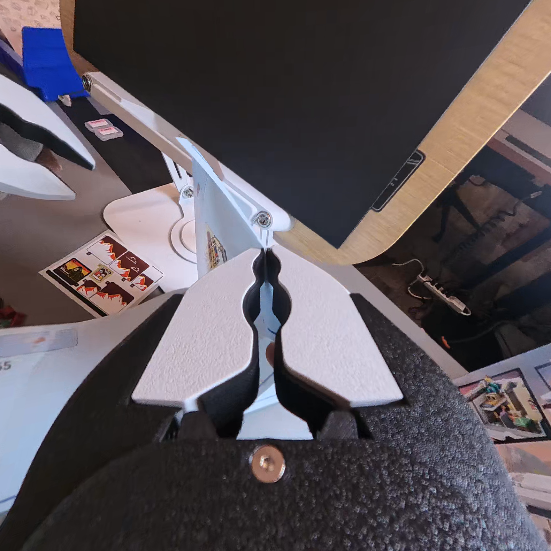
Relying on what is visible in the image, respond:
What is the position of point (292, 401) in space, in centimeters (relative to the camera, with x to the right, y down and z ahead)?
(0.4, 3.2, 7.4)

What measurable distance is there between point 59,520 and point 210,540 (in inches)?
0.93

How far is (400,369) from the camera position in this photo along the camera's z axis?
0.07 metres

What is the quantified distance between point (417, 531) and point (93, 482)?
2.05 inches

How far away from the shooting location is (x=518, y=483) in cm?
24.6

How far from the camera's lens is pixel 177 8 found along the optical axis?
17.8 cm

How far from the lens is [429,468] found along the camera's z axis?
51mm

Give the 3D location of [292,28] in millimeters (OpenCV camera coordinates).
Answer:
(10, -140, 154)

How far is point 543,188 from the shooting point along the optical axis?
1.07 metres

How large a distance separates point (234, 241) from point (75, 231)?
26.2cm

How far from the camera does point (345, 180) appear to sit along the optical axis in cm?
17.3

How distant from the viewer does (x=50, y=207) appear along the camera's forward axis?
1.065ft

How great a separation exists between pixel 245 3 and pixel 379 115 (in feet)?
0.34

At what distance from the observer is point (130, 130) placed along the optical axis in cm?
44.8

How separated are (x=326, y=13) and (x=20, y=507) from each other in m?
0.21

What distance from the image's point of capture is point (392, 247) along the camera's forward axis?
1714 mm

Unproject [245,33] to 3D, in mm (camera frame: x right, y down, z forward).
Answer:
(-18, -147, 165)

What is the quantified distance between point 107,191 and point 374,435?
41.8 centimetres
